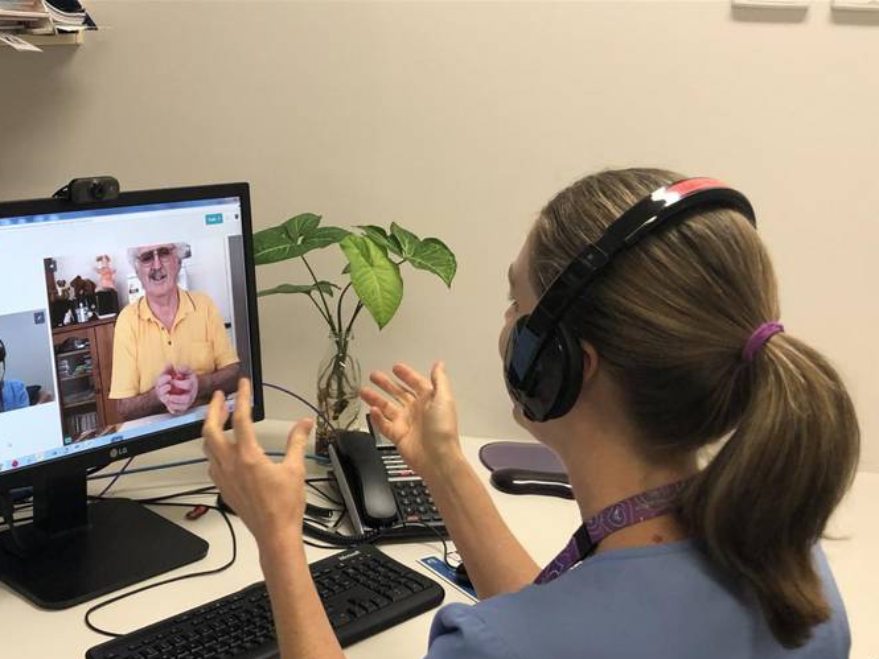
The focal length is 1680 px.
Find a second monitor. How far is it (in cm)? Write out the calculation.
Pixel: (72, 366)
Endpoints: (16, 588), (123, 196)
Span in the image = √((123 - 16)² + (588 - 196)²) = 406 px
Actual span ≈ 42.1 cm
Depth = focal length · actual span / span in the image = 1680 · 42.1 / 406 = 174.2 cm
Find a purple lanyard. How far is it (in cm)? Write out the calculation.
Pixel: (611, 526)
Endpoints: (534, 579), (686, 482)
Span in the image = √((686 - 534)² + (579 - 482)²) = 180 px
Actual span ≈ 14.9 cm
Depth = focal length · actual span / span in the image = 1680 · 14.9 / 180 = 139.1 cm
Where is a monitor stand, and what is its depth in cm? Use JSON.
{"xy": [83, 546], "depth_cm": 180.4}
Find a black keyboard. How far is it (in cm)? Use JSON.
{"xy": [247, 634], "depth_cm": 160.6}
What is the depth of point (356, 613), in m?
1.663
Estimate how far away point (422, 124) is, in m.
2.127
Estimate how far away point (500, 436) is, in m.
2.249
